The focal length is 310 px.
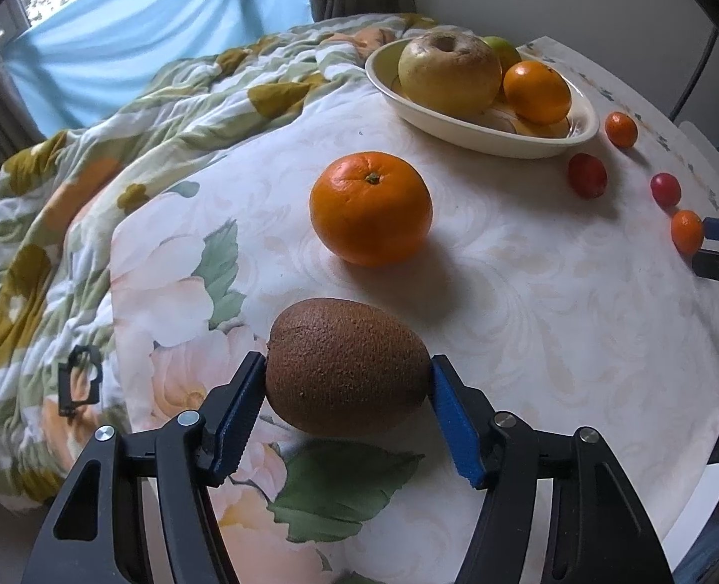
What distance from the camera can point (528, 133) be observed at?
19.0cm

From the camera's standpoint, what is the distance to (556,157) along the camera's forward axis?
18.5 centimetres

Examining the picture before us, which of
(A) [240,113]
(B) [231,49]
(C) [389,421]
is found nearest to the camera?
(C) [389,421]

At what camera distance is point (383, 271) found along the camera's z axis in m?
0.15

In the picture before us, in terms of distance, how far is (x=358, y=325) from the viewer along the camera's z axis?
10.3 cm

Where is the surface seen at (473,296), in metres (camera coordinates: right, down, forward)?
(0.056, 0.003, 0.145)

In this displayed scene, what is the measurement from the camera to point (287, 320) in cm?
10.7

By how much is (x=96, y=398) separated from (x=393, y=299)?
45.9 centimetres

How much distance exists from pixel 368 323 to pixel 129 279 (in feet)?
0.56

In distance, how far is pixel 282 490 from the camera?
11.2cm

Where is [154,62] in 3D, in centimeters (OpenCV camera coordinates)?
(-83.2, -93.0, 77.4)

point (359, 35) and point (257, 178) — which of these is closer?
point (257, 178)

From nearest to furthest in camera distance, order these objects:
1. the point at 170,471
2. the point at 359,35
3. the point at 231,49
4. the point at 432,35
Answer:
1. the point at 170,471
2. the point at 432,35
3. the point at 359,35
4. the point at 231,49

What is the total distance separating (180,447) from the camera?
0.06m

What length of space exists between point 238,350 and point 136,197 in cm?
49.6

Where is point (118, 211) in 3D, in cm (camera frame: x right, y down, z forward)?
(-43.8, -14.2, 41.9)

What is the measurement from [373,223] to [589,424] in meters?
0.14

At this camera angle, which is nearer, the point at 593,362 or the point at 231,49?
the point at 593,362

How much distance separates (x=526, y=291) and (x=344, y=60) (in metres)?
0.65

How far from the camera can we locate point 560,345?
0.423 ft

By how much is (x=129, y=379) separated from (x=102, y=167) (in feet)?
2.13

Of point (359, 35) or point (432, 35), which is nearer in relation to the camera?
point (432, 35)

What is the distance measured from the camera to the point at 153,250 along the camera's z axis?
17.6 centimetres
